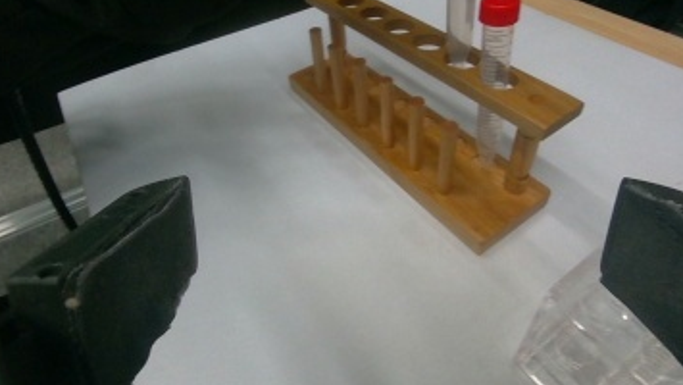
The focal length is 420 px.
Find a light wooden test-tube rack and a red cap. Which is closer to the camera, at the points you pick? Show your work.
Light wooden test-tube rack: at (481, 197), depth ≈ 27.5 cm
Red cap: at (499, 2), depth ≈ 21.6 cm
Compare the depths: 21.6 < 27.5
Closer to the camera: red cap
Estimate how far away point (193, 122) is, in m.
0.379
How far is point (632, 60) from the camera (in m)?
0.402
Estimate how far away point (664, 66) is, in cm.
39.1
